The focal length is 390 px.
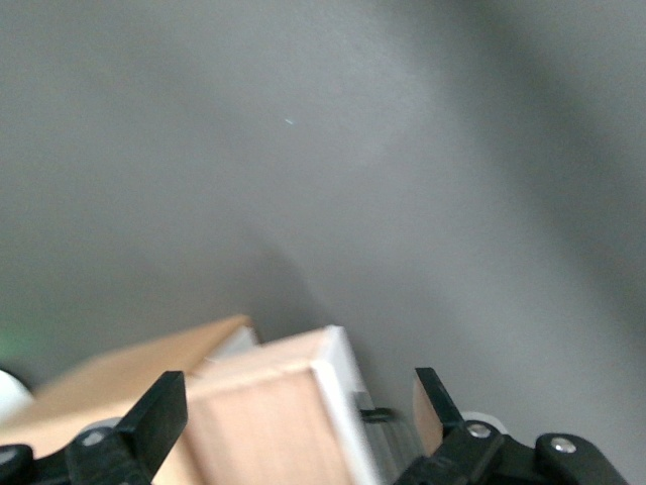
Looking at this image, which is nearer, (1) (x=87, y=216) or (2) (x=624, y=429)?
(2) (x=624, y=429)

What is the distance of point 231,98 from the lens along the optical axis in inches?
18.49

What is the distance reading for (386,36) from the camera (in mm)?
424

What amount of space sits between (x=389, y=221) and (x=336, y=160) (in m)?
0.095

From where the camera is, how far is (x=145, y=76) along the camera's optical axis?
0.485 metres

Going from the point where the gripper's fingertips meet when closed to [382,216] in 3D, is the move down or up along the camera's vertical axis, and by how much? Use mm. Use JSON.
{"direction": "up", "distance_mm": 98}

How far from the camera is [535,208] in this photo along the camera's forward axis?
42.6 centimetres

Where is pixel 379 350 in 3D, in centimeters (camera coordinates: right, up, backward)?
(6.7, -13.1, -49.6)

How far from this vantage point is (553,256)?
1.417ft

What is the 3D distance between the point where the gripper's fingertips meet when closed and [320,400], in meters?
0.153

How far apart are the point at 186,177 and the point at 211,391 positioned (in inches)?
11.18

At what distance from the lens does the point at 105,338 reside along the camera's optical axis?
0.570m

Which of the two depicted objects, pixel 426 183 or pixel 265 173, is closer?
pixel 426 183

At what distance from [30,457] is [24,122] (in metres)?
0.591

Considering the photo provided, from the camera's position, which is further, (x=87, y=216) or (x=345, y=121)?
(x=87, y=216)

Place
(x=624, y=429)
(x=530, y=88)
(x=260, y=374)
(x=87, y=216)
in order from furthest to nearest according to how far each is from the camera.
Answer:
(x=87, y=216) > (x=624, y=429) > (x=530, y=88) > (x=260, y=374)

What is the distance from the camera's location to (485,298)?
0.457 meters

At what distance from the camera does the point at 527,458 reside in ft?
0.332

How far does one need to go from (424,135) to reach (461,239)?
0.411 feet

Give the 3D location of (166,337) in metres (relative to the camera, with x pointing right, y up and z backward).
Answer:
(-0.226, -0.129, -0.551)

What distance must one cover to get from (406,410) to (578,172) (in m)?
0.346

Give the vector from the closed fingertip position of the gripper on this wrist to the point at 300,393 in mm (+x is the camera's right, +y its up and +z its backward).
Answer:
(-10, -54, -144)

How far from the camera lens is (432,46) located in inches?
16.38

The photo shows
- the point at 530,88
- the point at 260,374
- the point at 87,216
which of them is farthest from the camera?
the point at 87,216

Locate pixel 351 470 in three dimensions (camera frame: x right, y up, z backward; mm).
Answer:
(21, -179, -312)

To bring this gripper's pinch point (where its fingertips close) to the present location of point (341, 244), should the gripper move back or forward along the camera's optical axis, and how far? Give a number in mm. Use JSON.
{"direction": "forward", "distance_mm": 313}

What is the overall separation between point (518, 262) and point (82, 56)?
1.950 feet
